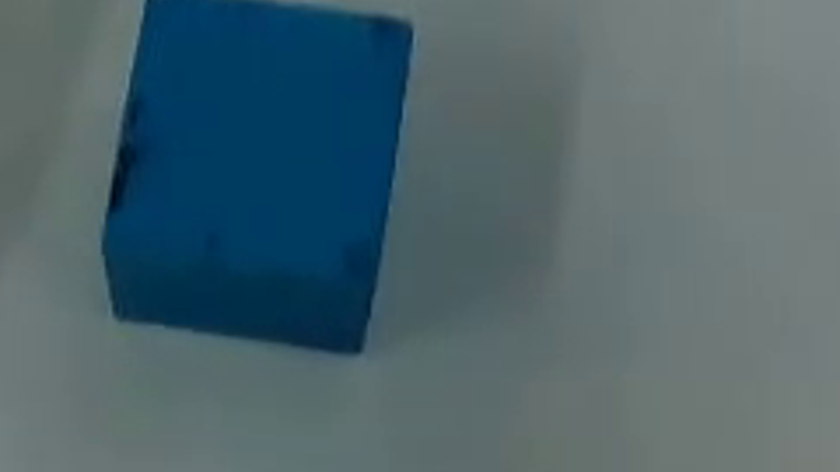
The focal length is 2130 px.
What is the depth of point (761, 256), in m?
0.419
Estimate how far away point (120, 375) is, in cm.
41.5
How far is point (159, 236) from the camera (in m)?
0.371
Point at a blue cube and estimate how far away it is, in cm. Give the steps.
Location: (253, 173)
Opposite edges: (229, 332), (280, 3)
Apparent span = sqrt((280 - 229)^2 + (332 - 3)^2) = 333 px
Real span ≈ 6.3 cm
Distance = focal length * real span / apparent span = 2130 * 6.3 / 333 = 40.3 cm
